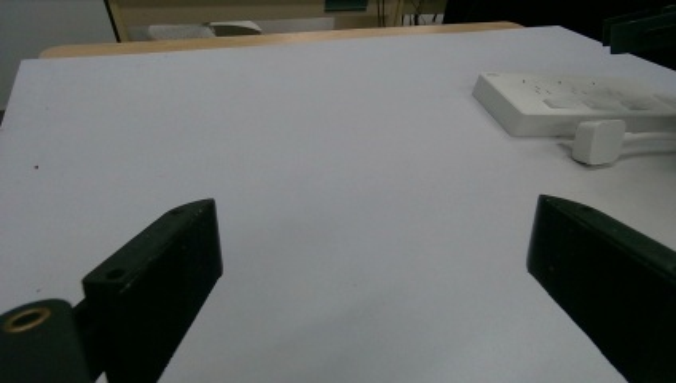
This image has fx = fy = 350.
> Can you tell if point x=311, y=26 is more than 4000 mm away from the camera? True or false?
false
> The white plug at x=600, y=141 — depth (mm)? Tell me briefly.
282 mm or so.
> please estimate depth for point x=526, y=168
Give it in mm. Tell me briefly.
Depth: 282 mm.
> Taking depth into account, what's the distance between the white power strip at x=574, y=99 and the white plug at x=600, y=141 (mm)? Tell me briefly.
Close to 73 mm.
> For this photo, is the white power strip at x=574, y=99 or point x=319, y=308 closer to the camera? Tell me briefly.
Point x=319, y=308 is nearer.
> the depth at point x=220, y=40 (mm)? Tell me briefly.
Depth: 467 mm.
